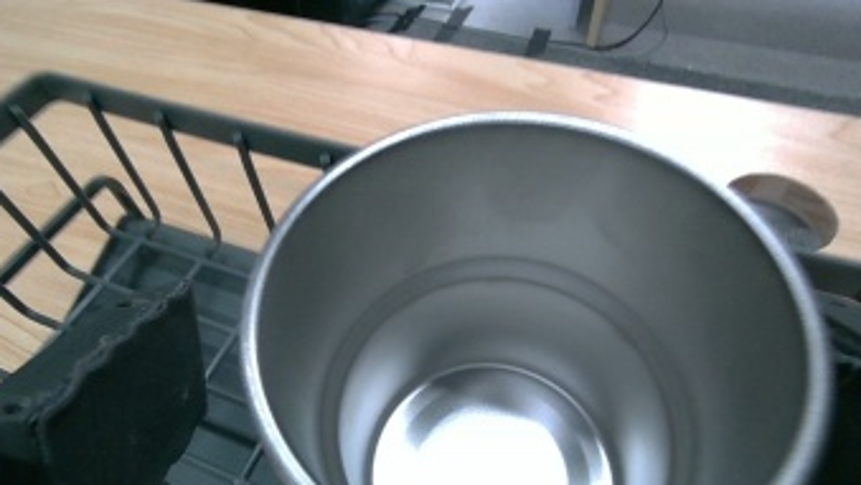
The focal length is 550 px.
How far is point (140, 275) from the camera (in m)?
0.198
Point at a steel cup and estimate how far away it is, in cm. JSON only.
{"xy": [534, 351], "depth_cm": 12.9}
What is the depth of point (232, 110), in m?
0.322
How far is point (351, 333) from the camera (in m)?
0.113
